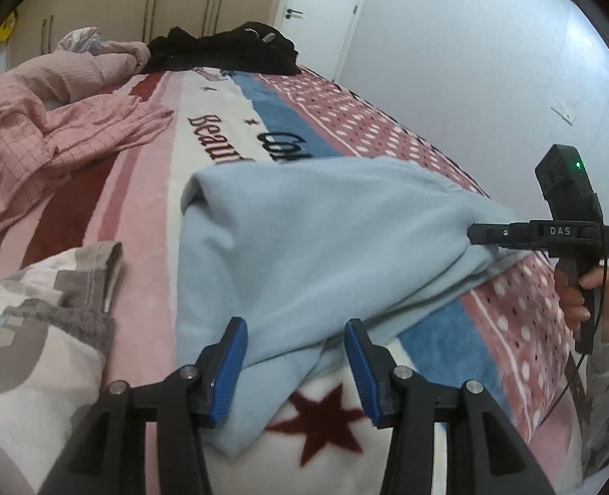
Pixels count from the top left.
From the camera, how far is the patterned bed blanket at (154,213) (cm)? 18.4 cm
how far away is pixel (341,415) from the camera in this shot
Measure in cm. 11.2 cm
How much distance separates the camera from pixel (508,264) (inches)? 9.5 in
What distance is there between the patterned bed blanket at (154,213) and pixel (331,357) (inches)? 6.9 in
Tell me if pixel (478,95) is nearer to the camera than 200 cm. yes
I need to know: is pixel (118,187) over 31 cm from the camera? no
